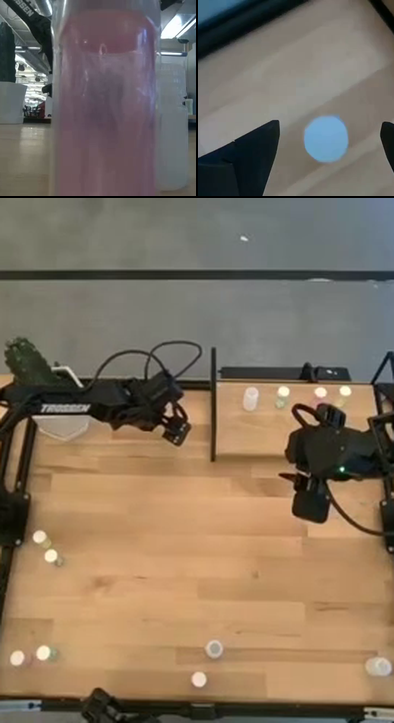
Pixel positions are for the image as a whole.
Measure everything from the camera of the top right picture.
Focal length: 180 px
<question>Say which is more distant from the camera: the white-capped bottle at (326,138) or the point at (363,65).</question>
<answer>the point at (363,65)</answer>
<question>Range to the point at (383,126)?</question>
<answer>about 9.8 centimetres</answer>
<question>distance the white-capped bottle at (326,138) and the point at (229,133)</question>
<answer>about 10.5 centimetres</answer>
<question>how about the point at (386,131), is it farther than 20 centimetres from the camera</question>
<answer>no</answer>
<question>what is distance of the point at (331,152) to the camera</question>
<answer>about 9.9 centimetres</answer>
<question>Measure how far the point at (331,152) and the point at (335,15) are from each other.</question>
<answer>about 14.3 centimetres</answer>
<question>How far from the camera would you say the point at (335,15) is?</question>
<answer>about 17.8 centimetres</answer>
<question>distance from the point at (363,65) to the point at (383,126)?</question>
<answer>about 8.6 centimetres</answer>
